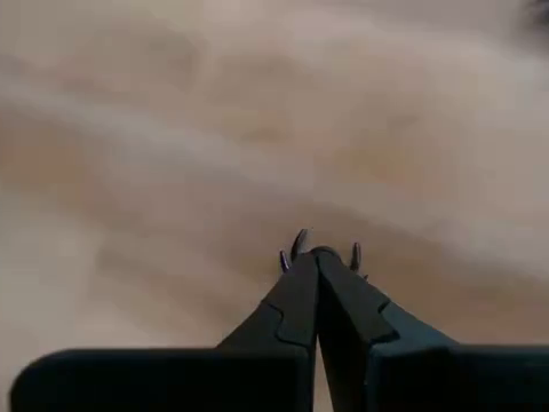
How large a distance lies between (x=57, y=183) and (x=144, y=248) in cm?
4.4

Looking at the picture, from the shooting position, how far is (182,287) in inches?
4.99

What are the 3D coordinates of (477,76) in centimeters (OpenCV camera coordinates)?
(5.6, -3.6, 10.0)

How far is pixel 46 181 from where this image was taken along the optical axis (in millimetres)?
142

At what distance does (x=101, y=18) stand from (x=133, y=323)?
0.360 feet

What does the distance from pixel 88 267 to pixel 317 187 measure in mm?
89

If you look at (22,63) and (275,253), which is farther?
(22,63)

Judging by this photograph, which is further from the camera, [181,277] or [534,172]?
[181,277]

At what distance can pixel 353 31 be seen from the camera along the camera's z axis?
10.9cm

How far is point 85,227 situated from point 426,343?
0.406 feet

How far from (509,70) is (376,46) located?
3.6cm

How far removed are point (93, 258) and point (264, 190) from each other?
2.76 inches

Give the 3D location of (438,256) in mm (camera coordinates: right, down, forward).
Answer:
(47, 15, 104)

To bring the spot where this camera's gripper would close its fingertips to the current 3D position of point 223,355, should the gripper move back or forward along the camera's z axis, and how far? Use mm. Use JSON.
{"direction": "back", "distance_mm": 74}

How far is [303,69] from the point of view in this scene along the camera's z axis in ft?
0.373

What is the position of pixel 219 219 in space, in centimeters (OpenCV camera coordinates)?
(-1.8, 0.4, 12.3)

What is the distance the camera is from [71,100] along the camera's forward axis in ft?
0.452

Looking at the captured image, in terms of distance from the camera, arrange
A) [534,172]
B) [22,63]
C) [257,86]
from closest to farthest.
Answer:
[534,172] < [257,86] < [22,63]

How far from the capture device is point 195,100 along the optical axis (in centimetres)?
12.4

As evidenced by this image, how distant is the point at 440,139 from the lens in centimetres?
10.3

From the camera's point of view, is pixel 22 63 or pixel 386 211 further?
pixel 22 63

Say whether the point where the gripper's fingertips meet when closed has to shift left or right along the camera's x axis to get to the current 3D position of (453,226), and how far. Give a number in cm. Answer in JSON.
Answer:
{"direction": "right", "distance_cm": 3.7}

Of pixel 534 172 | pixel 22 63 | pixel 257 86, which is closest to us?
pixel 534 172

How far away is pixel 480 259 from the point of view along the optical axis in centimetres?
10.1

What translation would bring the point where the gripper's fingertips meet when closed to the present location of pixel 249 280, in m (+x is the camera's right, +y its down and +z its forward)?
(-0.021, 0.006, 0.011)

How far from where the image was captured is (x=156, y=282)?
0.129m

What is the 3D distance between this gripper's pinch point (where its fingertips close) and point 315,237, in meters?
0.010
